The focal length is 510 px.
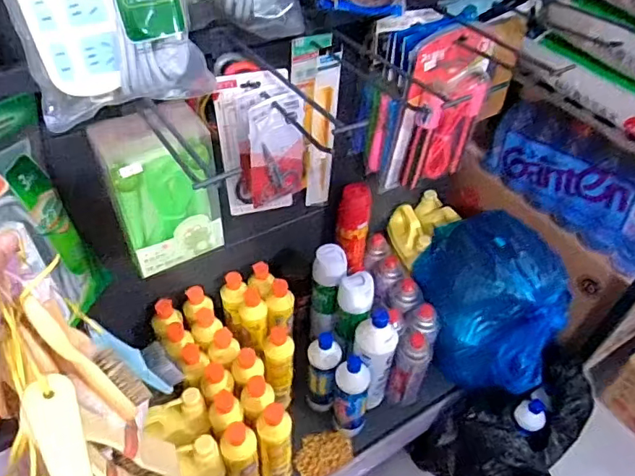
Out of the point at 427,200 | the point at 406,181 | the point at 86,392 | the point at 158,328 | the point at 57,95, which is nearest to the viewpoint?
the point at 86,392

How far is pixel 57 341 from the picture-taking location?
1.233 ft

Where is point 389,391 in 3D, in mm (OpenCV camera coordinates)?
(139, 295, 977)

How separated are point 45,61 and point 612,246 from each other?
951 mm

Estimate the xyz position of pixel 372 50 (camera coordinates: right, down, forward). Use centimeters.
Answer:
(7.8, -26.9, 72.8)

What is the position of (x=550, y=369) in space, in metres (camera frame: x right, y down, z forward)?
(0.454, 0.256, 0.987)

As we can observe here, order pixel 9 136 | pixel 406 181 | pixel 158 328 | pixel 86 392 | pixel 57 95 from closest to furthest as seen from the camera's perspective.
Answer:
pixel 86 392 < pixel 57 95 < pixel 9 136 < pixel 406 181 < pixel 158 328

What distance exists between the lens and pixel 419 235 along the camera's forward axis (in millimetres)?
1050

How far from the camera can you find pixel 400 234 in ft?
3.59

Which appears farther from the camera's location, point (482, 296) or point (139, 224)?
point (482, 296)

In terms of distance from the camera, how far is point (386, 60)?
0.71 metres

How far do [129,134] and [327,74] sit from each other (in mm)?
280

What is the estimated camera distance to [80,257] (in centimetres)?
68.4

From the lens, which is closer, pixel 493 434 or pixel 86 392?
pixel 86 392

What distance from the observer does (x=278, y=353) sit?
85.4 cm

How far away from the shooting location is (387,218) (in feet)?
3.71

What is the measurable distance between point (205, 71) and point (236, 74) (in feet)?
0.29

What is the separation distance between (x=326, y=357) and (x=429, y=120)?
430 millimetres

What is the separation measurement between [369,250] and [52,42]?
745 millimetres

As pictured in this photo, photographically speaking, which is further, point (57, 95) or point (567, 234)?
point (567, 234)

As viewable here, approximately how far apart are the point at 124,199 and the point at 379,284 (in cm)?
62.1

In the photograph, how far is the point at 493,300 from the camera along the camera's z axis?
35.37 inches

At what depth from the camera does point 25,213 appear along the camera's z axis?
58.0cm
